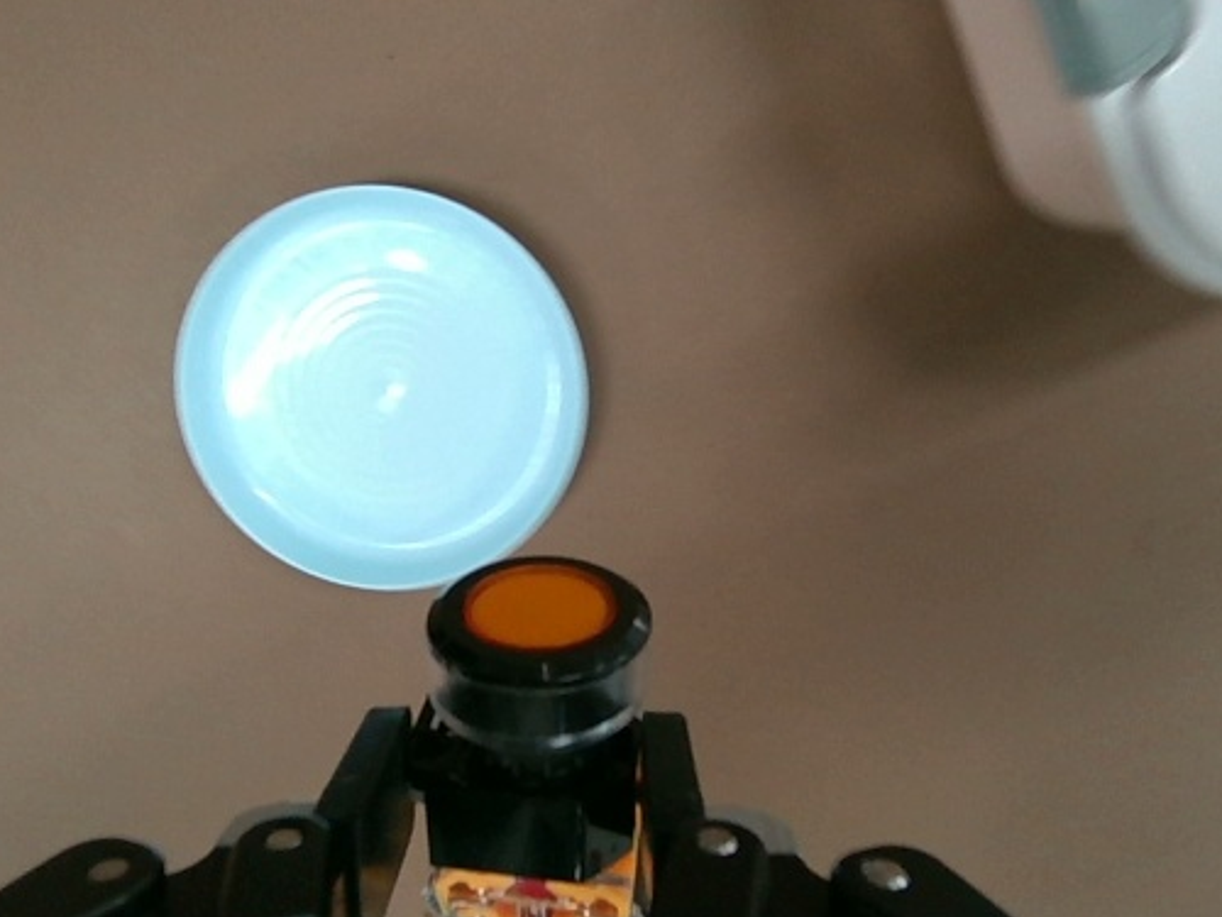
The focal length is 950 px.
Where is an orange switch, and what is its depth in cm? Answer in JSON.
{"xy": [538, 698], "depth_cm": 13.3}
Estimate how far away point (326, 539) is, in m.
0.453
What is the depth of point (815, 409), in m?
0.448
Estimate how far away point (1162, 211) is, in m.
0.283
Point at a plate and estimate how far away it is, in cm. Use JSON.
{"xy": [384, 385], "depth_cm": 43.8}
